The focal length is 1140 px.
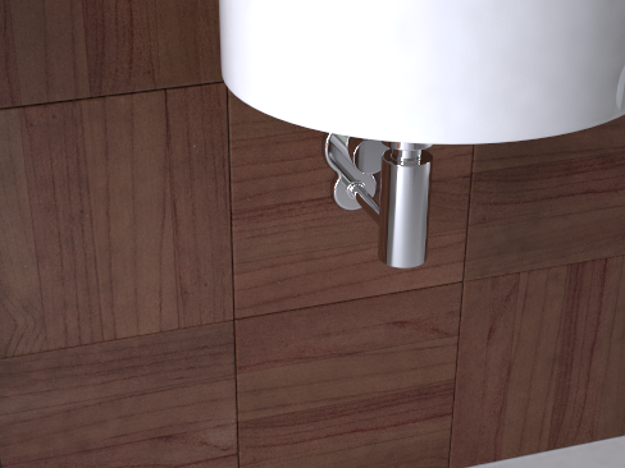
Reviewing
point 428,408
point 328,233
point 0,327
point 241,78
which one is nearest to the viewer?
point 241,78

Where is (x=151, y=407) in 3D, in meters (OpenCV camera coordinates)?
(-0.21, 0.23, 1.46)

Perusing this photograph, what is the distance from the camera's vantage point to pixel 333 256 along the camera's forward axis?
1.45 meters

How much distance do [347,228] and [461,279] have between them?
191 mm

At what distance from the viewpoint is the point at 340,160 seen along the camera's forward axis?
1379 mm

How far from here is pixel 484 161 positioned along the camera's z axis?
4.79ft

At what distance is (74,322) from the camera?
136cm

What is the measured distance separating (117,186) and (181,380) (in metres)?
0.29

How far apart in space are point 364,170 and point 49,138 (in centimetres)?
37

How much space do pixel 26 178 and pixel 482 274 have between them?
2.04 ft

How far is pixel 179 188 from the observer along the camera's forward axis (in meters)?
1.34

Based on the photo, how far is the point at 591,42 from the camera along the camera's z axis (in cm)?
95

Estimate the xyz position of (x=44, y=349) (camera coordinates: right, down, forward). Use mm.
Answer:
(-329, 142, 1367)

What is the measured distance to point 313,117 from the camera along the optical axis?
0.98 m

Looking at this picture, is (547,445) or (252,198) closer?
(252,198)

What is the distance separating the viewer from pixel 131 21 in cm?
123

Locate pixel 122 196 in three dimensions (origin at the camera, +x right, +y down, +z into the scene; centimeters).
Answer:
(-22, -4, 131)

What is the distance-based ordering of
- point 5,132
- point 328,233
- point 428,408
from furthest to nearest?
point 428,408 → point 328,233 → point 5,132

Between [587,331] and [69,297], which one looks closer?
[69,297]

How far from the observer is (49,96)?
1233 mm

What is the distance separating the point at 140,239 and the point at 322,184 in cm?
23

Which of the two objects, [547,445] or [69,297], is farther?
[547,445]

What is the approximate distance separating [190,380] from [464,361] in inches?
15.4
